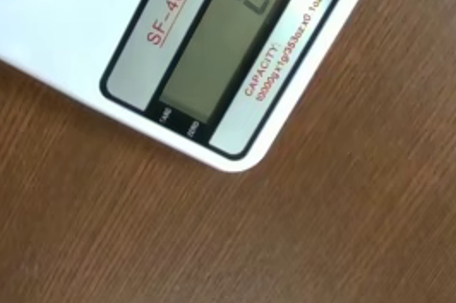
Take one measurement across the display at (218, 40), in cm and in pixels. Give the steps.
Real size ~ 1.8 cm
Opposite edges: (197, 29), (245, 55)
Size in pixels = sqrt((245 - 197)**2 + (55 - 29)**2) = 55 px
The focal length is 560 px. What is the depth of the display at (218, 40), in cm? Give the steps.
Depth = focal length * real size / size in pixels = 560 * 1.8 / 55 = 18.3 cm
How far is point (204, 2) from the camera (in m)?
0.18
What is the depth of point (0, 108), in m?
0.20
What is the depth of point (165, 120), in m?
0.19
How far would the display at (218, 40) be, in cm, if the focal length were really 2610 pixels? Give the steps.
Depth = focal length * real size / size in pixels = 2610 * 1.8 / 55 = 85.4 cm
